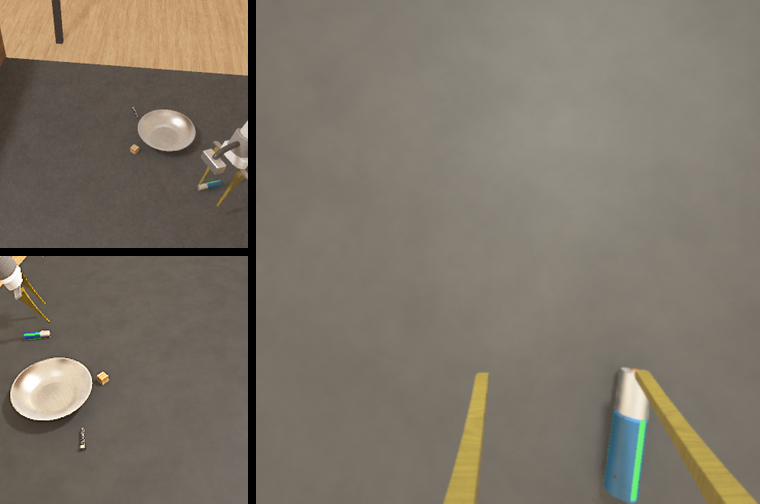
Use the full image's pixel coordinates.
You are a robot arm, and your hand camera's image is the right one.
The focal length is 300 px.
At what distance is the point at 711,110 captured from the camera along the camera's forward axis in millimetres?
207

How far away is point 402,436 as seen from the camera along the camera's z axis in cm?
18.8

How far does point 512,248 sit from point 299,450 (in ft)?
0.60

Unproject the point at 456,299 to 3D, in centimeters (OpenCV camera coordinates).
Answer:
(-3.4, 3.1, 19.8)

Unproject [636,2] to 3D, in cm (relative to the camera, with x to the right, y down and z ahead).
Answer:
(9.5, -18.4, 22.2)

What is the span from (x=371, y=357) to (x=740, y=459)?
231 mm

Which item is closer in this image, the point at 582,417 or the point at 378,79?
the point at 582,417

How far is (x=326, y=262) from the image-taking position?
0.21 metres

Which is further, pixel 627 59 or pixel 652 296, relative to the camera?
pixel 627 59

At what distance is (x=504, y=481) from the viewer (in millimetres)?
181

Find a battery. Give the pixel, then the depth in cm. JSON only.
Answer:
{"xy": [627, 438], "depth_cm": 16.4}

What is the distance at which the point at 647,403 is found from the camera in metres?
0.17

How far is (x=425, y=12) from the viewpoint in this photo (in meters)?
0.23

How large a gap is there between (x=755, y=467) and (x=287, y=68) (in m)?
0.41

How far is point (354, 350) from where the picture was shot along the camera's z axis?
0.20 m

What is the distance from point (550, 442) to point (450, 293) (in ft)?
0.36

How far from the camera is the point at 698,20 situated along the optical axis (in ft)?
0.71
